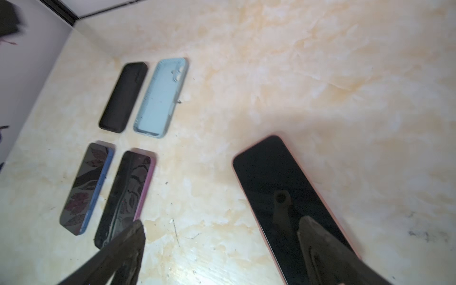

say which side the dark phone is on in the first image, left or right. left
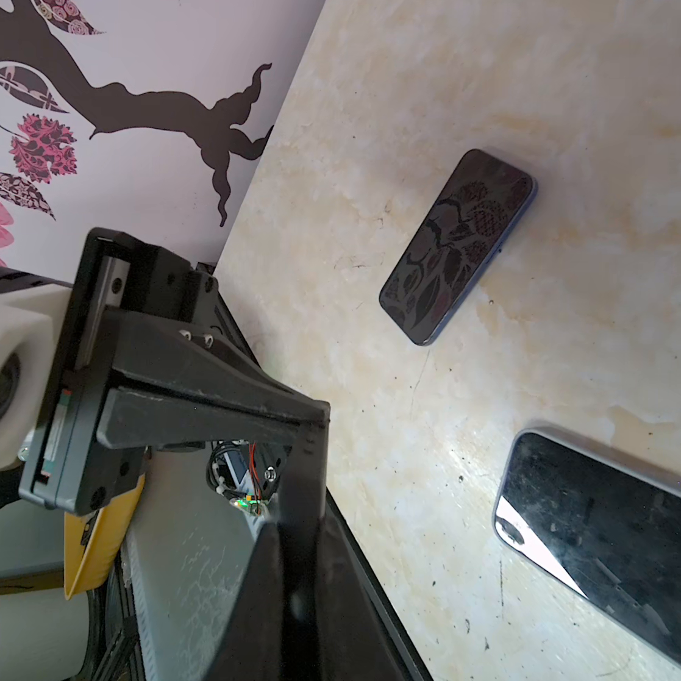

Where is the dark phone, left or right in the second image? right
